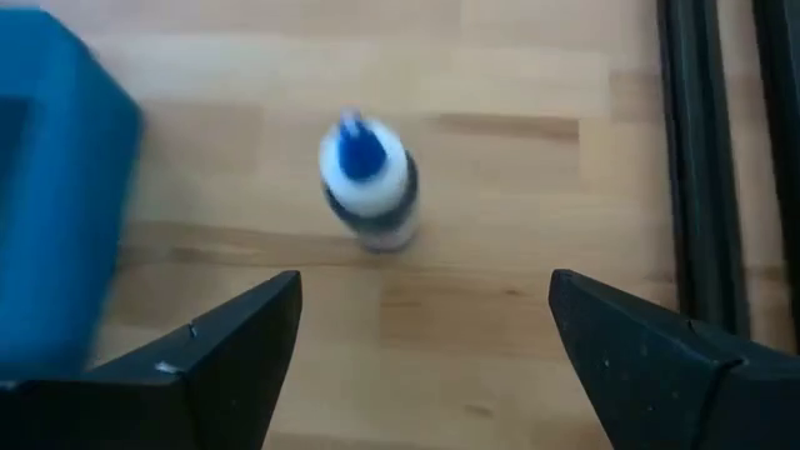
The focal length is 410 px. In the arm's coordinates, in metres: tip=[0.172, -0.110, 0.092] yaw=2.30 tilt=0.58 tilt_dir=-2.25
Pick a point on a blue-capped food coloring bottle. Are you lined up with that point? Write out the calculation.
Blue-capped food coloring bottle: at (365, 179)
Where the gripper would land: (439, 302)
Error right in the image ≈ -0.024 m
Error up in the image ≈ 0.039 m
Image right, in the arm's axes = (cos(yaw), sin(yaw)) = (cos(2.30), sin(2.30)) = (-0.666, 0.746)
Image up, in the arm's axes = (-sin(yaw), cos(yaw)) = (-0.746, -0.666)
Move = error right * image right + error up * image up = -0.024 * (-0.666, 0.746) + 0.039 * (-0.746, -0.666) = (-0.013, -0.044) m
Target = tip + move = (0.172, -0.110) + (-0.013, -0.044) = (0.159, -0.154) m
Distance to move = sqrt((-0.013)^2 + (-0.044)^2) = 0.046 m
Lined up (within 0.02 m)? 0.046 >= 0.02, so no
